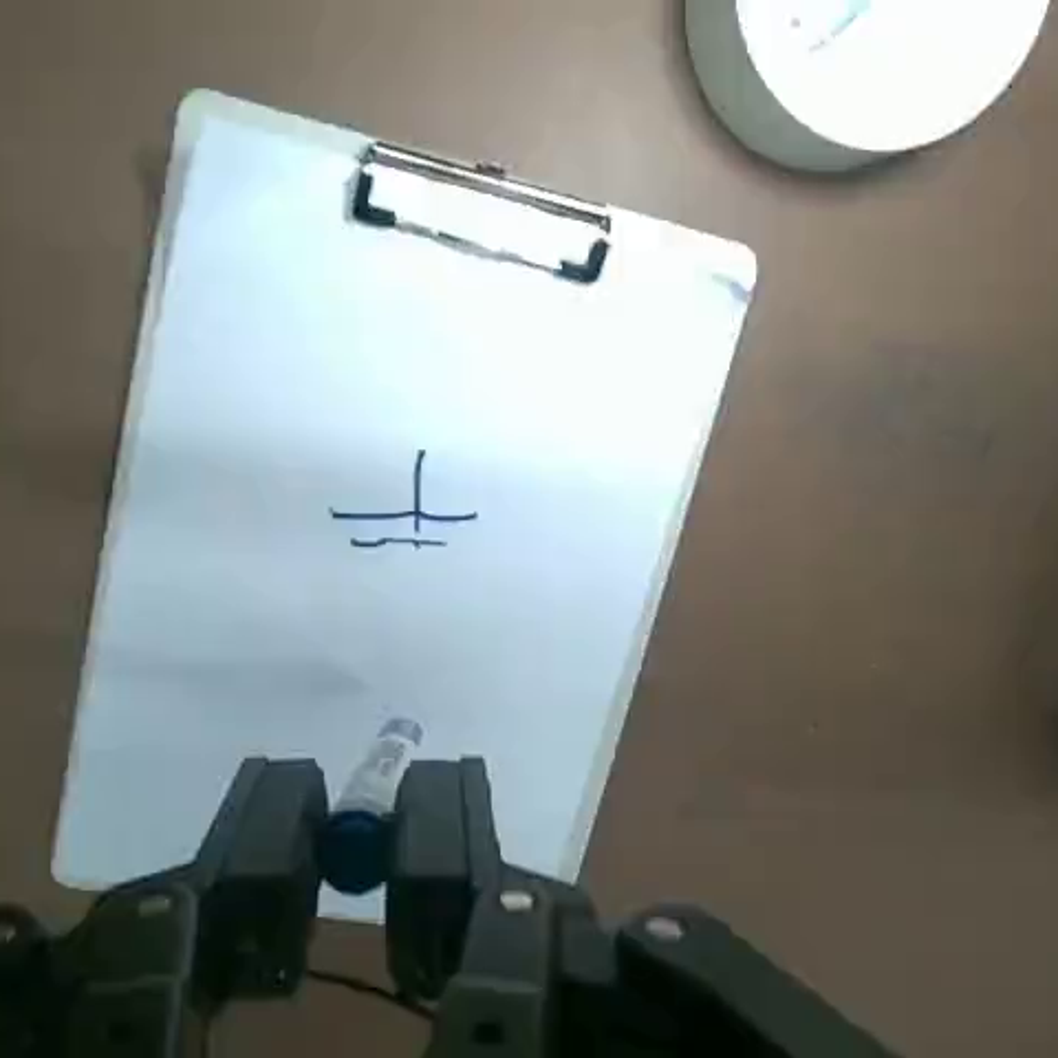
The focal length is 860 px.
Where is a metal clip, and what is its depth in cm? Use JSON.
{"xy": [481, 208], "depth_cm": 30.8}
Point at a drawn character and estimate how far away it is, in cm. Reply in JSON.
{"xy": [417, 512], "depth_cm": 33.2}
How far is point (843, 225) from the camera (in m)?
0.332
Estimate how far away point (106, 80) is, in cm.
28.8
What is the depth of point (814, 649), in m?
0.371
